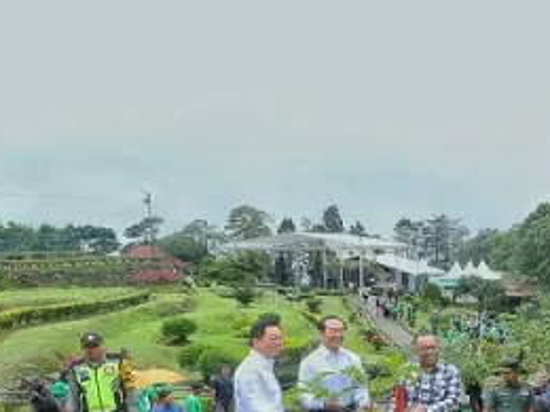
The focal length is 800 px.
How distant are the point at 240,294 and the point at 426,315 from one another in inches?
407

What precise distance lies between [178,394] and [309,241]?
148 ft

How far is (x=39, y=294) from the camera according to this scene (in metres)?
34.0

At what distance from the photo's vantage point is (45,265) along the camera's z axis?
151ft

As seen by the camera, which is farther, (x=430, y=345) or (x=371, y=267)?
(x=371, y=267)

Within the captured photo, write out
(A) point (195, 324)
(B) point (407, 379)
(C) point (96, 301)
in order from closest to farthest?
(B) point (407, 379)
(A) point (195, 324)
(C) point (96, 301)

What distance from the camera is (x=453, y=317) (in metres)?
38.8

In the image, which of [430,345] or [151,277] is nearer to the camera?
[430,345]

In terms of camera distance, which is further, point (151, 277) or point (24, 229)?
point (24, 229)

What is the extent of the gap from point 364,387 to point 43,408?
8989mm

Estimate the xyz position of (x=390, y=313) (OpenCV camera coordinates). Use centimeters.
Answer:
(613, 576, 4228)

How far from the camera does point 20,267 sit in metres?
44.4

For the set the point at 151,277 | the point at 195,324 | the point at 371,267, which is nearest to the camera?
the point at 195,324

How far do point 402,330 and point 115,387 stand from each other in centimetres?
3145

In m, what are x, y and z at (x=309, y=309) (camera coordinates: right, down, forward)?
(1.77, 5.20, 40.27)

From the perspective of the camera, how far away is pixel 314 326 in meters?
33.8

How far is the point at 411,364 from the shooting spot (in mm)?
5086

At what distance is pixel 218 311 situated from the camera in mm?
32574

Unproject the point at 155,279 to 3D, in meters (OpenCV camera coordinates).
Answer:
(-6.63, 4.28, 47.24)

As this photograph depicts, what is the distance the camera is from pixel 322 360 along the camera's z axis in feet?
18.2

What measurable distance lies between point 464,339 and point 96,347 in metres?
18.5

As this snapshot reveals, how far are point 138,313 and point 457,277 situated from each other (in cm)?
2618

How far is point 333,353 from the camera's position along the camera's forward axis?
5521 millimetres
